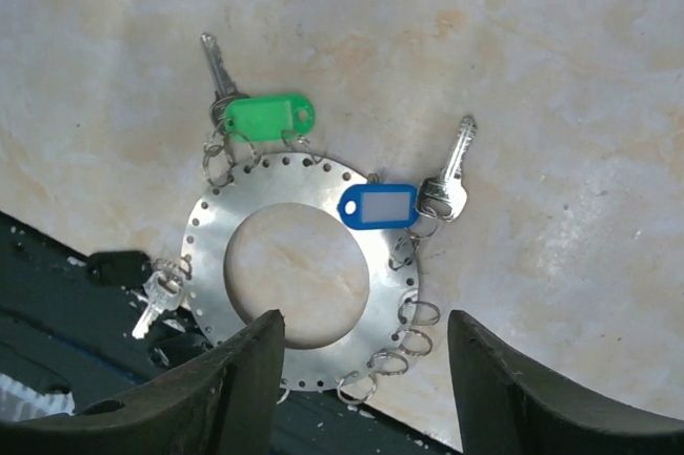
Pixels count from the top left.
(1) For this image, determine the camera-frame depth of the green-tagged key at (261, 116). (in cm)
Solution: About 23.4 cm.
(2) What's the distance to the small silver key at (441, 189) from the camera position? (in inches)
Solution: I'd estimate 9.1 in.
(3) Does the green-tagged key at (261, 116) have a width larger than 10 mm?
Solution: Yes.
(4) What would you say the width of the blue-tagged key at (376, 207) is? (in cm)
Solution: 2.2 cm
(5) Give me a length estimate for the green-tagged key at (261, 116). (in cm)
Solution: Around 4.8 cm long.
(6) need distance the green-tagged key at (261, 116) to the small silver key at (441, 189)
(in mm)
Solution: I get 100 mm.
